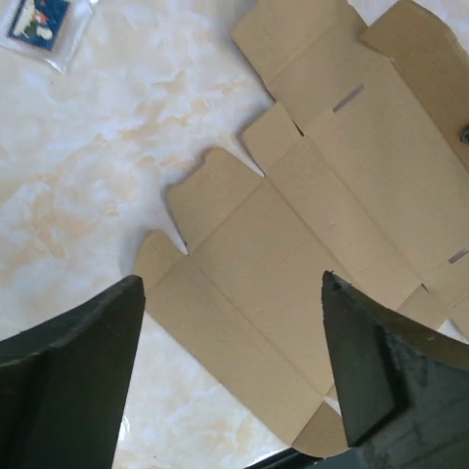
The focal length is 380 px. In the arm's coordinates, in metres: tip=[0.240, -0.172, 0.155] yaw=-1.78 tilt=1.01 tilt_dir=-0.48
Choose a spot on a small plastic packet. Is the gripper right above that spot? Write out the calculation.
Small plastic packet: at (44, 29)
Spot straight below the gripper: (157, 275)
Offset right in the image ≈ -0.081 m
Offset up in the image ≈ 0.162 m
Image right, in the arm's axes = (cos(yaw), sin(yaw)) = (cos(-1.78), sin(-1.78)) = (-0.208, -0.978)
Image up, in the arm's axes = (-sin(yaw), cos(yaw)) = (0.978, -0.208)
Move = offset right * image right + offset up * image up = -0.081 * (-0.208, -0.978) + 0.162 * (0.978, -0.208) = (0.175, 0.046) m
Target = tip + move = (0.240, -0.172) + (0.175, 0.046) = (0.415, -0.126) m
Length of the move = sqrt(0.175^2 + 0.046^2) = 0.181 m
Lined up (within 0.02 m)? 0.181 >= 0.02, so no
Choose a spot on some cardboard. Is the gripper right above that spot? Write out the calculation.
Cardboard: at (374, 195)
Spot straight below the gripper: (157, 275)
Offset right in the image ≈ 0.187 m
Offset up in the image ≈ 0.068 m
Image right, in the arm's axes = (cos(yaw), sin(yaw)) = (cos(-1.78), sin(-1.78)) = (-0.208, -0.978)
Image up, in the arm's axes = (-sin(yaw), cos(yaw)) = (0.978, -0.208)
Move = offset right * image right + offset up * image up = 0.187 * (-0.208, -0.978) + 0.068 * (0.978, -0.208) = (0.028, -0.197) m
Target = tip + move = (0.240, -0.172) + (0.028, -0.197) = (0.268, -0.369) m
Length of the move = sqrt(0.028^2 + (-0.197)^2) = 0.199 m
Lined up (within 0.02 m)? 0.199 >= 0.02, so no
